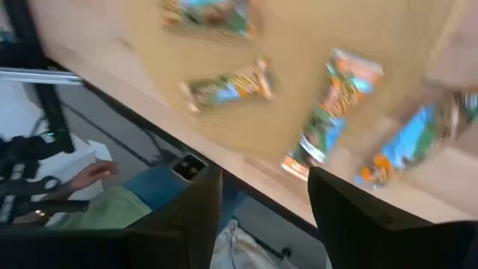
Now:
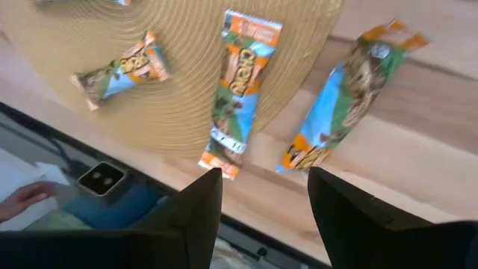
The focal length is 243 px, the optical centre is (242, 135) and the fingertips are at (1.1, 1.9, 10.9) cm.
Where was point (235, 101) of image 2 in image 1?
[329, 121]
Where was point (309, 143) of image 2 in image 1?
[390, 163]
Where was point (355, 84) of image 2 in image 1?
[442, 122]
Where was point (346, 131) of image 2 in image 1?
[427, 158]
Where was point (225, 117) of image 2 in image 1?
[316, 133]
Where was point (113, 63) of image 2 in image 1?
[226, 78]
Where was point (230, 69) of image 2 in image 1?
[329, 95]
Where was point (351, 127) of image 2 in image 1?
[432, 155]
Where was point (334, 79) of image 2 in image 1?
[421, 115]
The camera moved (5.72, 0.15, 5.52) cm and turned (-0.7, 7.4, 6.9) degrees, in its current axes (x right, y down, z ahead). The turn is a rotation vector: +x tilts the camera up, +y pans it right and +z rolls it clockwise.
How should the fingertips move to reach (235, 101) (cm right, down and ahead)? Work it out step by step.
Same point in image 1: (329, 121)
Lens distortion: small
With the camera's turn undone = (329, 121) rotated by (0.7, -7.4, -6.9) degrees = (293, 110)
Parallax in x = 293 − 235 = 58 px
Pixels from centre = 293 − 242 = 51 px
Depth = (focal length × move right − pixels from centre × move ahead) ÷ parallax = (243 × 5.72 − 51 × 5.52) ÷ 58 = (1389.96 − 281.52) ÷ 58 = 1108.44 ÷ 58 = 19.1 cm
Right of the camera = (x − centre x) × depth ÷ focal length = (235 − 242) × 19.1 ÷ 243 = -0.6 cm
Down from the camera = (y − centre y) × depth ÷ focal length = (101 − 135) × 19.1 ÷ 243 = -2.7 cm
Offset = (right, down, depth) − fingertips = (-0.6, -2.7, 19.1) − (1.1, 1.9, 10.9) = (-1.7, -4.6, 8.2) cm
Is that point where the fingertips would close? no
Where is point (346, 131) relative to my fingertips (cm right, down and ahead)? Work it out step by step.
Same point in image 1: (427, 158)
Lens distortion: small
With the camera's turn undone = (427, 158) rotated by (0.7, -7.4, -6.9) degrees = (383, 135)
Parallax in x = 383 − 346 = 37 px
Pixels from centre = 383 − 242 = 141 px
Depth = (focal length × move right − pixels from centre × move ahead) ÷ parallax = (243 × 5.72 − 141 × 5.52) ÷ 37 = (1389.96 − 778.32) ÷ 37 = 611.64 ÷ 37 = 16.5 cm
Right of the camera ≈ 7.2 cm
Down from the camera ≈ -0.2 cm
Offset = (right, down, depth) − fingertips = (7.2, -0.2, 16.5) − (1.1, 1.9, 10.9) = (6.1, -2.1, 5.6) cm
Is that point where the fingertips would close? no
